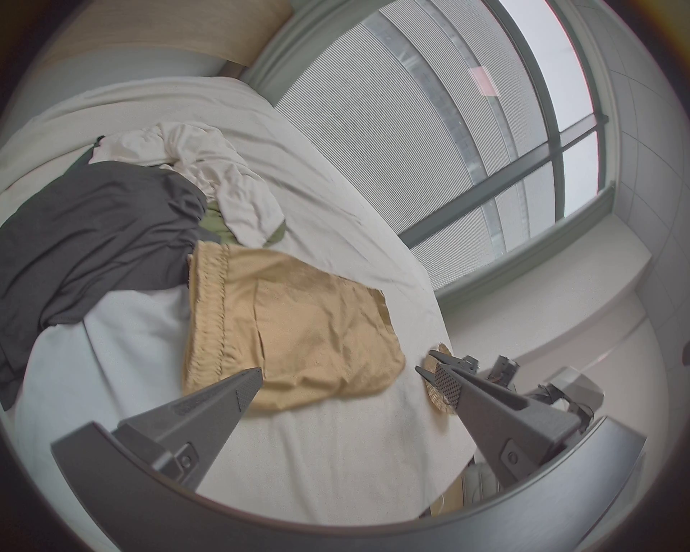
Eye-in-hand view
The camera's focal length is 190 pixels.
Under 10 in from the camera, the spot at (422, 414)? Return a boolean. False
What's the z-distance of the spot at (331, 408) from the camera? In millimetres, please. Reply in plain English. From the viewpoint of this photo, the spot at (331, 408) is 260 mm away.
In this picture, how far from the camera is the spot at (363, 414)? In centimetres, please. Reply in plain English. The spot at (363, 414) appears at a camera distance of 29.8 cm.
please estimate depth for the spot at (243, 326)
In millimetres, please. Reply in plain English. The spot at (243, 326) sits 177 mm from the camera.
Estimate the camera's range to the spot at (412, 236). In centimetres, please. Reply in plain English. Seen from the camera, the spot at (412, 236) lies at a depth of 144.7 cm.
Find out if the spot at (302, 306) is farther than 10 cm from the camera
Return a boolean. True
